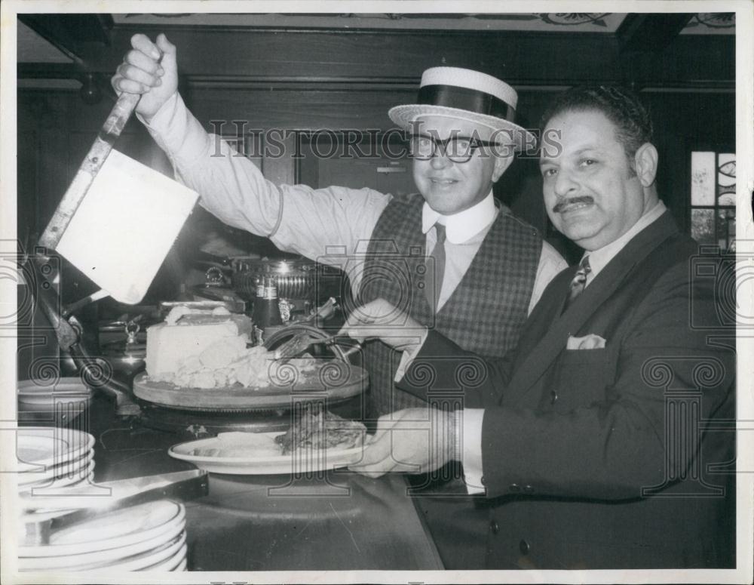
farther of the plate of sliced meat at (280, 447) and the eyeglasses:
The eyeglasses.
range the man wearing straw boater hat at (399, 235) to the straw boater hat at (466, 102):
27 centimeters.
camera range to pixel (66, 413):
139 centimeters.
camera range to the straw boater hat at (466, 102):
157 centimeters.
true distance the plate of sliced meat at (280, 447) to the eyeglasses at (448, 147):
64 centimeters.
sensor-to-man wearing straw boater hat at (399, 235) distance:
168 centimeters.
